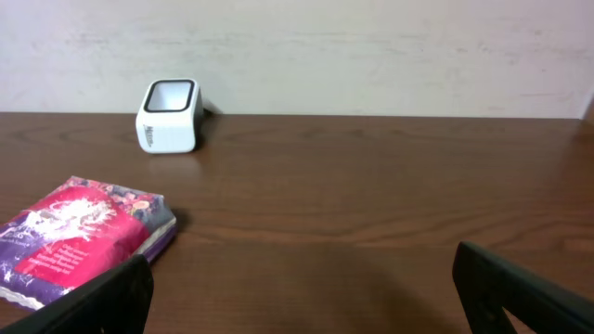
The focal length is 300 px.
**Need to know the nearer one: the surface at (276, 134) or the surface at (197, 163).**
surface at (197, 163)

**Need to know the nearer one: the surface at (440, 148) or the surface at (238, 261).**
surface at (238, 261)

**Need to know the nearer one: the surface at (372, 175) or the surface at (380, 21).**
surface at (372, 175)

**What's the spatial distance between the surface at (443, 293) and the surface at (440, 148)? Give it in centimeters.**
28.3

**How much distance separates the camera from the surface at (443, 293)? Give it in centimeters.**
26.9

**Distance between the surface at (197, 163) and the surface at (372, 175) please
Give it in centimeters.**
25.9

